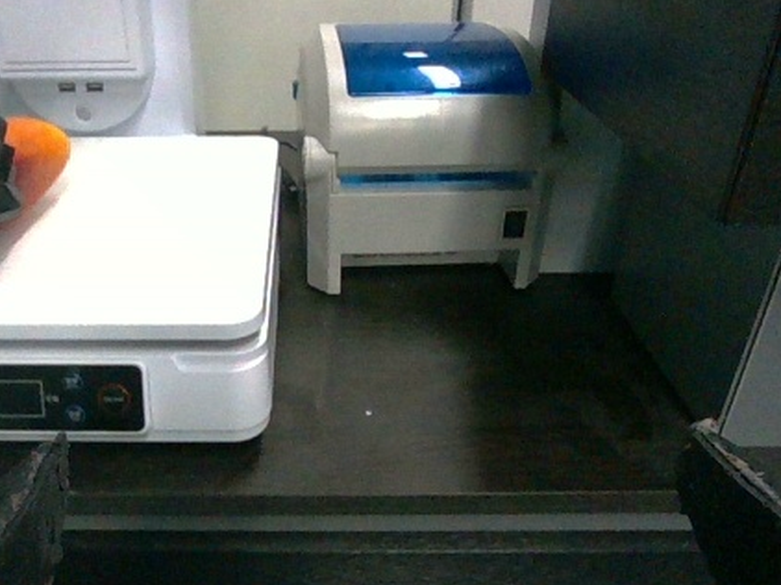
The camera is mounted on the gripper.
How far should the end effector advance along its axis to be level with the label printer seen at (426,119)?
415 mm.
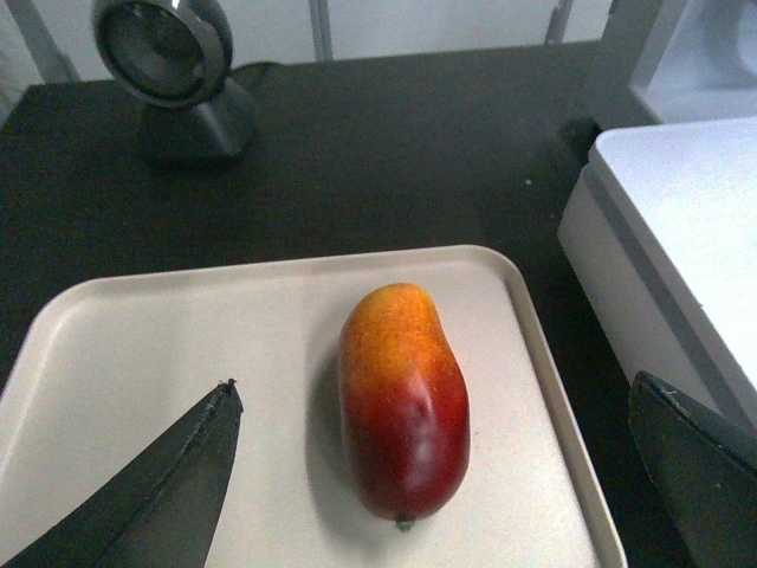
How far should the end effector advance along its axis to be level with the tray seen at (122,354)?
154 mm.
